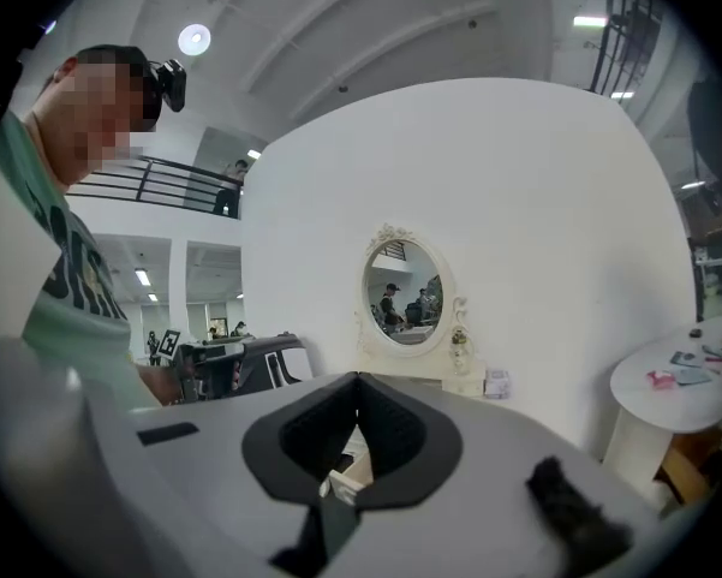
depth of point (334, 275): 123.2 cm
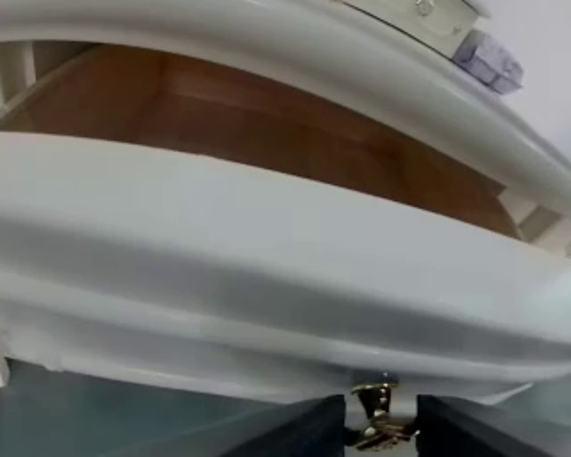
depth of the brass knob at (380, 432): 7.6 cm
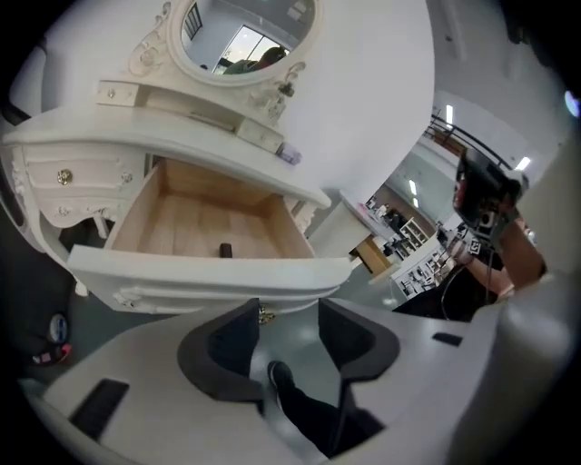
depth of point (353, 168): 98.2 cm
